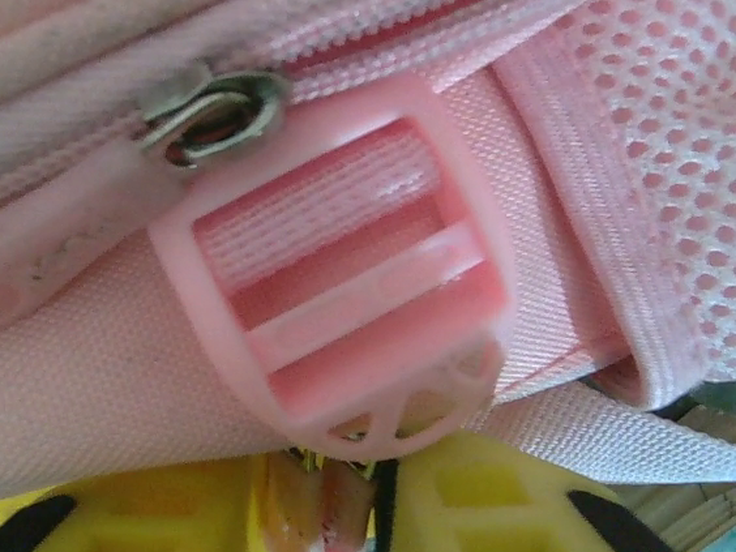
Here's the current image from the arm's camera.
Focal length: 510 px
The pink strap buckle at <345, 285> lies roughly 4.4 centimeters from the fingertips.
